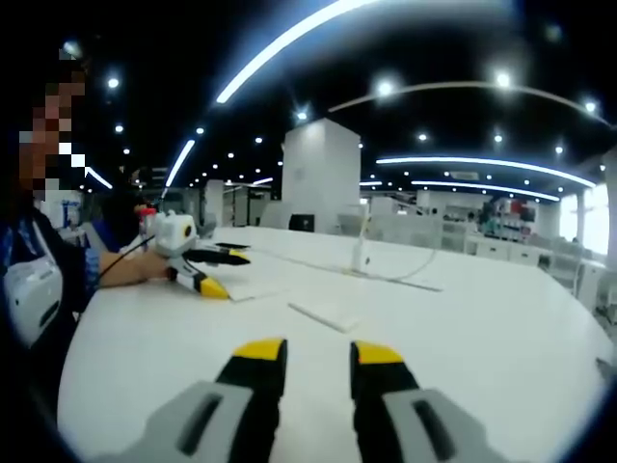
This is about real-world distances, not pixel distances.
The distance separating the point at (407, 335) and the point at (385, 164) is roughly 18.6 ft.
The distance separating the point at (205, 318) and the point at (275, 110) is roughly 12.3 ft.
The distance separating the point at (297, 153) and the point at (294, 189) is roughly 2.4 ft.
Between the point at (407, 335) and the point at (372, 117), the lens is nearest to the point at (407, 335).
Along the viewing axis, the point at (297, 153) lies beyond the point at (205, 318) by 11.6 ft.
The camera's distance to the point at (294, 189) comes out to 12.7 ft.
Relative to the camera, the point at (275, 110) sits at a depth of 9.8 ft.
